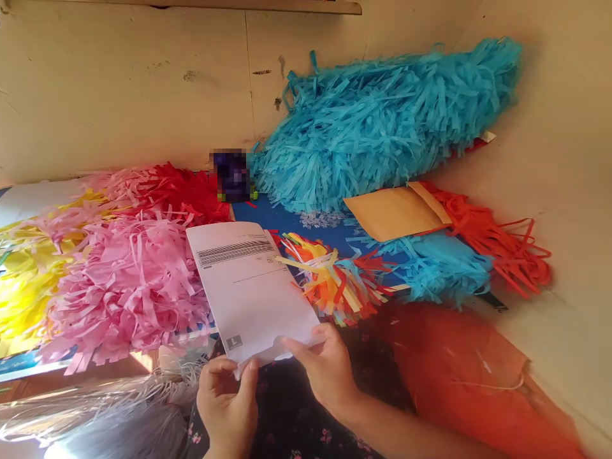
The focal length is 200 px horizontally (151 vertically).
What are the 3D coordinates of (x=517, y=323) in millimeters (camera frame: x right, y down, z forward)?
(531, 319, 597)

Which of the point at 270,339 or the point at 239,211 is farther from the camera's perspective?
the point at 239,211

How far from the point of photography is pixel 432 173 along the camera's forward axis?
608 mm

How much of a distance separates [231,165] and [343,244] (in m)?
0.366

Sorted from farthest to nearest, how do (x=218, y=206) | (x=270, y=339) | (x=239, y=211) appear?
1. (x=239, y=211)
2. (x=218, y=206)
3. (x=270, y=339)

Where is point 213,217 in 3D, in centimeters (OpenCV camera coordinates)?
(-20.8, -3.7, 42.6)

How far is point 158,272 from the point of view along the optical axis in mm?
317

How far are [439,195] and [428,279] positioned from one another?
0.306m

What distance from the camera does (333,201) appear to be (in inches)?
21.62

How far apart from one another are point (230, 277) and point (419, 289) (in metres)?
0.350

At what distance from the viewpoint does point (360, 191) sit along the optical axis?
21.40 inches

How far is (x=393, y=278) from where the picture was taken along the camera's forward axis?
0.430 m

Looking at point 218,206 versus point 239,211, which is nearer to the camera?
point 218,206

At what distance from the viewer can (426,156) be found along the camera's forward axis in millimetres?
518

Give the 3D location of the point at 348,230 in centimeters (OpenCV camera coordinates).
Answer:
(9.7, 0.3, 50.4)

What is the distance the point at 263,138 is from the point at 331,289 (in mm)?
569

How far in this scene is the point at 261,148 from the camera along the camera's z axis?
0.587 m

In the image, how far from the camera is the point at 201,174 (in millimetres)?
580

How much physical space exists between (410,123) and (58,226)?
2.466ft

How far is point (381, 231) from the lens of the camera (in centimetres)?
48.9

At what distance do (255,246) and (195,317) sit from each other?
0.186 m

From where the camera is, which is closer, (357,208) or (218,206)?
(218,206)

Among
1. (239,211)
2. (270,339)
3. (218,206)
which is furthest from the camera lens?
(239,211)
